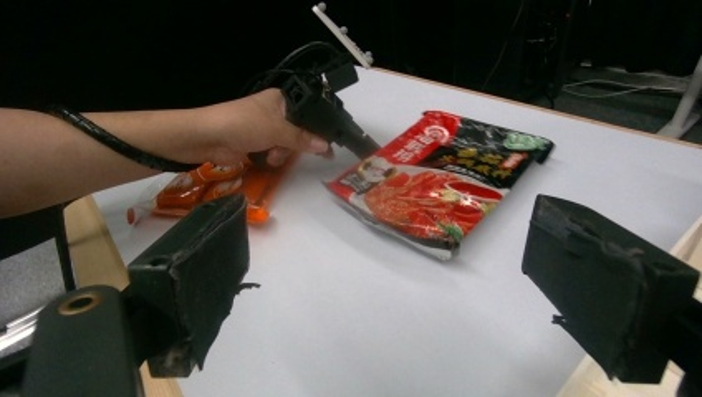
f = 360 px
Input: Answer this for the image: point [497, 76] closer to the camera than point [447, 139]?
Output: No
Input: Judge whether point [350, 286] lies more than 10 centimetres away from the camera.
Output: Yes
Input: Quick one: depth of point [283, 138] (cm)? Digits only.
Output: 36.6
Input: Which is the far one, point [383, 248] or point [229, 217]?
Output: point [383, 248]
